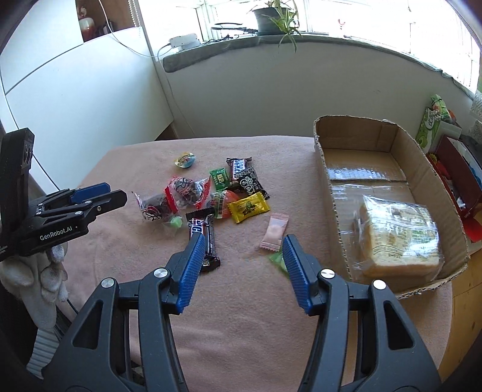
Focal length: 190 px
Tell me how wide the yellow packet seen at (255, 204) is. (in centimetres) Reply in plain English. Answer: The span of the yellow packet seen at (255, 204) from edge to edge is 2.4 cm.
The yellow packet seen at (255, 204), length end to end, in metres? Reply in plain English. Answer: The maximum extent of the yellow packet seen at (255, 204) is roughly 0.047 m.
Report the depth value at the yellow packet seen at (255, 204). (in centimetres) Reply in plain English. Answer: The depth of the yellow packet seen at (255, 204) is 23.6 cm.
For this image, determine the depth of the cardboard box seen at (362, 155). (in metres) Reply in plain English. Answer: Along the camera's viewing axis, the cardboard box seen at (362, 155) is 0.269 m out.
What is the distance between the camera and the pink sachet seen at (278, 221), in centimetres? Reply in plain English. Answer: The camera is separated from the pink sachet seen at (278, 221) by 22.0 cm.
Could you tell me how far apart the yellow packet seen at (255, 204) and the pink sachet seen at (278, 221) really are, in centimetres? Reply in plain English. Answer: Measured in 3D, the distance from the yellow packet seen at (255, 204) to the pink sachet seen at (278, 221) is 3.7 cm.
